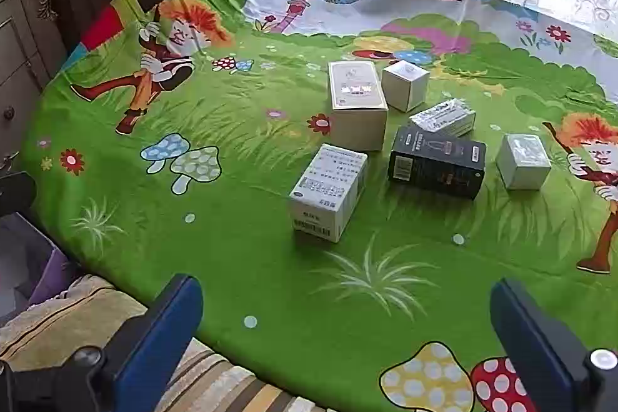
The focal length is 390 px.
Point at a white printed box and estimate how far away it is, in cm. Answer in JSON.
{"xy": [329, 194], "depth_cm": 29.0}
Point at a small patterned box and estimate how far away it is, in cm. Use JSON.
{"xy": [442, 119], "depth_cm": 38.5}
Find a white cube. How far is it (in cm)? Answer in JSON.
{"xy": [404, 84], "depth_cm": 41.0}
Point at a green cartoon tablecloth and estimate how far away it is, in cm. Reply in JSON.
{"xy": [242, 269], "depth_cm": 28.5}
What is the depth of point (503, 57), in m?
0.527
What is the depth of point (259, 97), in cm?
44.8
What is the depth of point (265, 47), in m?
0.541
